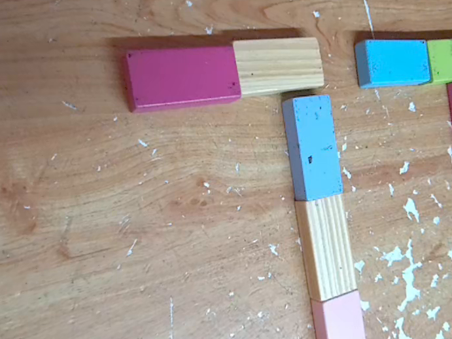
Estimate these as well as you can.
**Next: overall length of the blue block at x=305, y=111. (Unit: centimeters)**
6.0 centimeters

**how wide the blue block at x=305, y=111 is, in centimeters?**
3.2 centimeters

**From this vantage point, how far off is the blue block at x=305, y=111, in centimeters?**
27.2 centimeters

**How far from the camera would you say the pale pink block at x=336, y=316 is, in centimeters?**
28.0 centimeters

